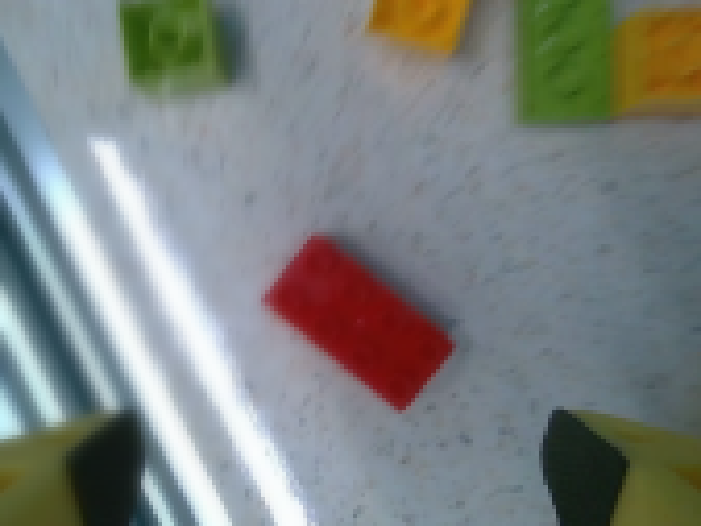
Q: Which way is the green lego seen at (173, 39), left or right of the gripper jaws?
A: left
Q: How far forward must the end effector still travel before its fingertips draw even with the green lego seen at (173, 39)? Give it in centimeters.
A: 12.5
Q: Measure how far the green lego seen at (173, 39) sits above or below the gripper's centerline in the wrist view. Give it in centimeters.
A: 6.1 up
